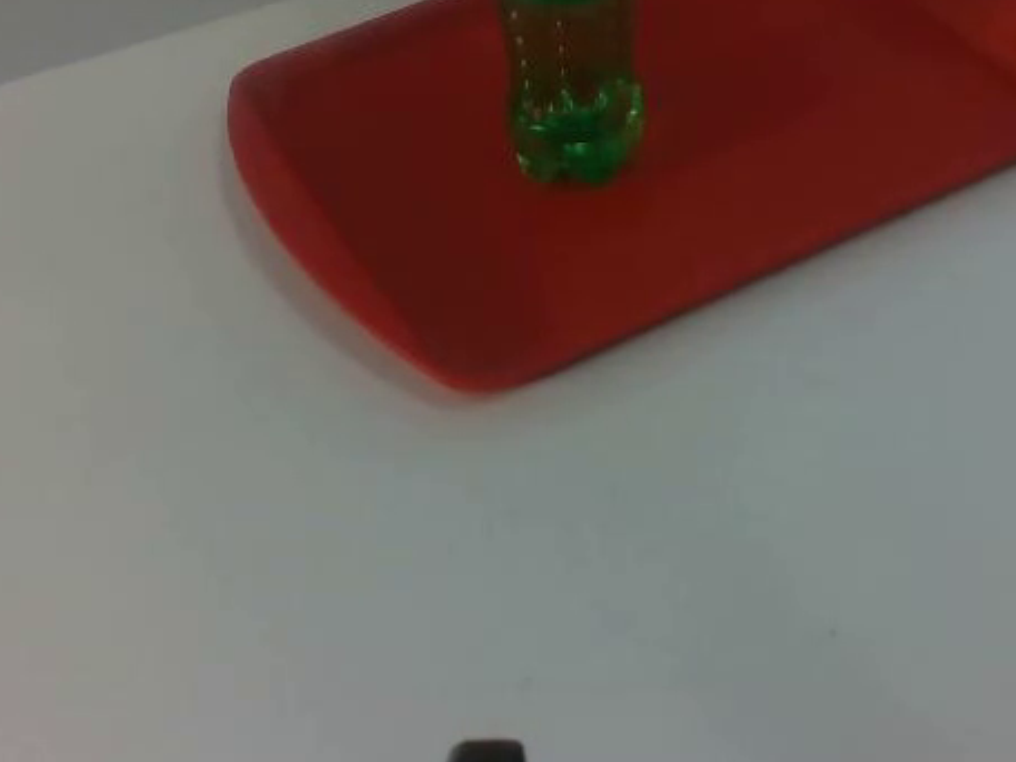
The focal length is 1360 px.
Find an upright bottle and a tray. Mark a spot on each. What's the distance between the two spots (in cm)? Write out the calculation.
Upright bottle: pixel (571, 34), depth ≈ 55.7 cm
Tray: pixel (847, 99), depth ≈ 64.8 cm
Offset across the image ≈ 13.1 cm
Depth offset = 64.8 − 55.7 = 9.1 cm
Distance = √(offset across the image² + depth offset²) = √(13.1² + 9.1²) = 16.0 cm
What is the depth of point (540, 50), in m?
0.566
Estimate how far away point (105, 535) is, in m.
0.507
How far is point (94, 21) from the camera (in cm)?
69.7
